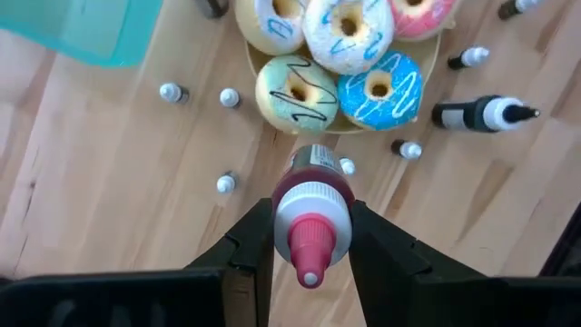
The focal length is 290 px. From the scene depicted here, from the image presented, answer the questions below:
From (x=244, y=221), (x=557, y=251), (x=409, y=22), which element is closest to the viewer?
(x=244, y=221)

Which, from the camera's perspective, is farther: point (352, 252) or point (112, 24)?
point (112, 24)

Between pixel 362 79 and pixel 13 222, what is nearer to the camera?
pixel 362 79

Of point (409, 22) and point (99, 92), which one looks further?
point (99, 92)

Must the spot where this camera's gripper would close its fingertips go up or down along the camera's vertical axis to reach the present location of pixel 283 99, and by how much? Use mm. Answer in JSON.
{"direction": "up", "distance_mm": 78}

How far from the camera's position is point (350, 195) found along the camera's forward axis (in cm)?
10.4

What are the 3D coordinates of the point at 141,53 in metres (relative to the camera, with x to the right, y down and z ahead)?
(-0.158, -0.117, 0.303)

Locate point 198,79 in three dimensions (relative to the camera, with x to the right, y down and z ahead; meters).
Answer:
(-0.101, -0.092, 0.313)

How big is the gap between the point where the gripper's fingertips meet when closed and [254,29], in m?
0.203

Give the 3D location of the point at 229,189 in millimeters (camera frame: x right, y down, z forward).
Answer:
(-63, 24, 294)

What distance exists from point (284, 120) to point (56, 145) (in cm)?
25.2

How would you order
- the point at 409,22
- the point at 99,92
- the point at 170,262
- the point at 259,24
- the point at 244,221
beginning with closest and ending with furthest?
the point at 244,221
the point at 259,24
the point at 409,22
the point at 99,92
the point at 170,262

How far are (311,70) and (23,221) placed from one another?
353mm

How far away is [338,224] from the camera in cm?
9.0

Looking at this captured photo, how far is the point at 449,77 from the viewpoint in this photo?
0.332 metres

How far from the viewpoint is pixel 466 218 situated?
36.1 centimetres

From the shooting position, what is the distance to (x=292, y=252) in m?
0.083

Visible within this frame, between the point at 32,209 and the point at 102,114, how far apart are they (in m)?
0.132

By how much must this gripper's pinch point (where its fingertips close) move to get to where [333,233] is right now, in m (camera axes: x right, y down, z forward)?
(0.002, 0.001, -0.022)

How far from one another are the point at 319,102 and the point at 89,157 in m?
0.253

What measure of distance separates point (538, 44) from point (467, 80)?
0.092 meters

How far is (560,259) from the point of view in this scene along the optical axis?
1.238 feet

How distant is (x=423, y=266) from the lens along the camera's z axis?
0.204 ft

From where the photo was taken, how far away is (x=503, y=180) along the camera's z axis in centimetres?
35.7

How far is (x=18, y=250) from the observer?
324 millimetres

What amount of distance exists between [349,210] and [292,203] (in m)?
0.021

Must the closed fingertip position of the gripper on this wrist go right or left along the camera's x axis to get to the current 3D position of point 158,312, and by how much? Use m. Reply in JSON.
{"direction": "left", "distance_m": 0.027}
